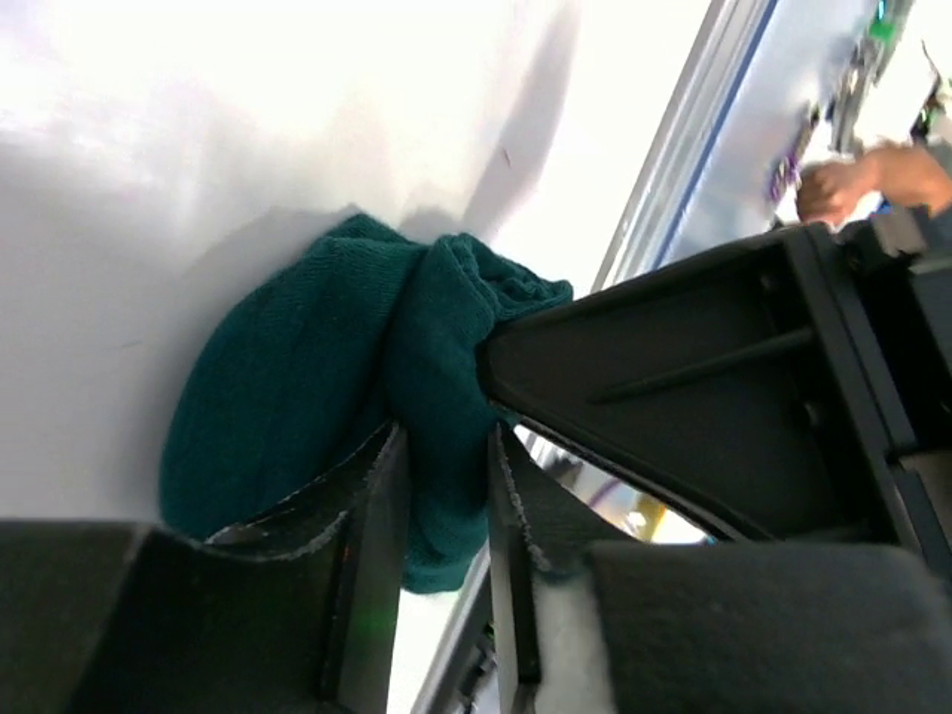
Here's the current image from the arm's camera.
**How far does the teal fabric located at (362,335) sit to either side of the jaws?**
Roughly 1.8 centimetres left.

